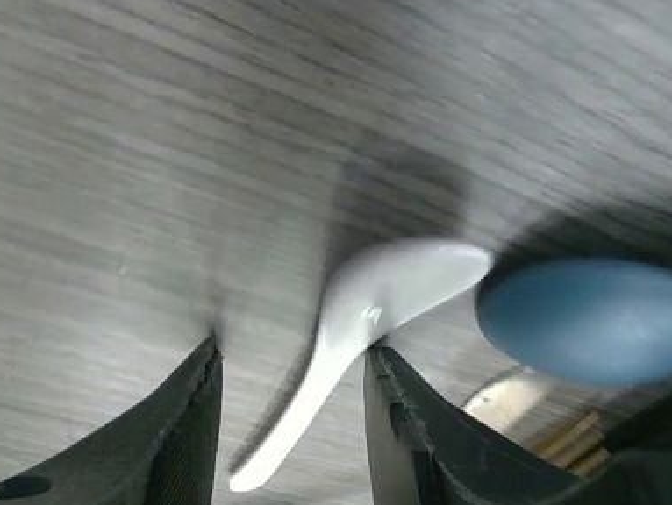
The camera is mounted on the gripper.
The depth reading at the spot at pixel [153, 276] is 0.13 m.
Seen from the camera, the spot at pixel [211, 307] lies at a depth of 0.14 m.
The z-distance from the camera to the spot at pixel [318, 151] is 0.11 m.
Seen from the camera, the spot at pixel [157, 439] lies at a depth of 0.09 m.
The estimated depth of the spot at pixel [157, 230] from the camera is 0.12 m.
